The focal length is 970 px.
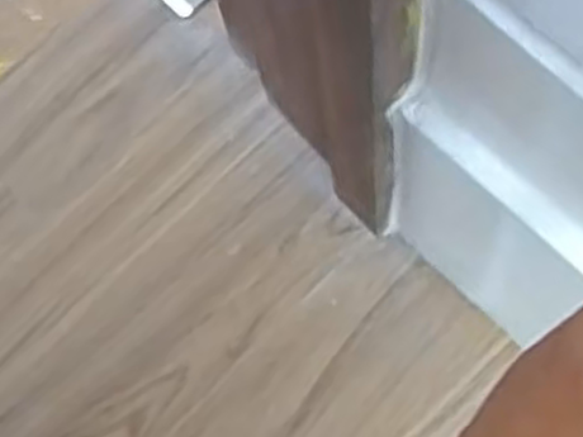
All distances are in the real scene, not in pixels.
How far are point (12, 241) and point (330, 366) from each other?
215mm

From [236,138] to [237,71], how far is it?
0.158ft

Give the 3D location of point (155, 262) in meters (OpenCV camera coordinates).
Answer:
(-0.085, 0.028, 0.605)

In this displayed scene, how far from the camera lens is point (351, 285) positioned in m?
0.590

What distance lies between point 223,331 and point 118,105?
0.168 meters

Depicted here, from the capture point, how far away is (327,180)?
1.995 feet

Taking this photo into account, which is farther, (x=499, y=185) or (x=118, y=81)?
(x=118, y=81)

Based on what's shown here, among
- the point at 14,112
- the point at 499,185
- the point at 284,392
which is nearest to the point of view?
the point at 499,185

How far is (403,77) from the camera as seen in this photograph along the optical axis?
39.6 cm

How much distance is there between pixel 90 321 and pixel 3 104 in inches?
6.19

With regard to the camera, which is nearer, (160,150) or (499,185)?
(499,185)

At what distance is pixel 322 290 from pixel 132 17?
0.230 meters

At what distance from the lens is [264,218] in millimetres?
605

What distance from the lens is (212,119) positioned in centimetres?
63.0

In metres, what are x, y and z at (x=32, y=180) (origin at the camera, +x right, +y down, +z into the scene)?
(-0.164, -0.024, 0.623)

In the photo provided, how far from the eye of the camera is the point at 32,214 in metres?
0.618

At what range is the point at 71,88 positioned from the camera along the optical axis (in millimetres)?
646

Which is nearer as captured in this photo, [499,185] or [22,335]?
[499,185]

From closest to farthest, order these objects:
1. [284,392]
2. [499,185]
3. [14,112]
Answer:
1. [499,185]
2. [284,392]
3. [14,112]

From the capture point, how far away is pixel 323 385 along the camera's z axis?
581mm

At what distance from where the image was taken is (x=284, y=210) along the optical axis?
0.605 m

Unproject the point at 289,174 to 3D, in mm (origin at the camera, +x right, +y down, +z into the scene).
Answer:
(-1, -28, 611)

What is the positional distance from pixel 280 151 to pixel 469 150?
0.225 meters
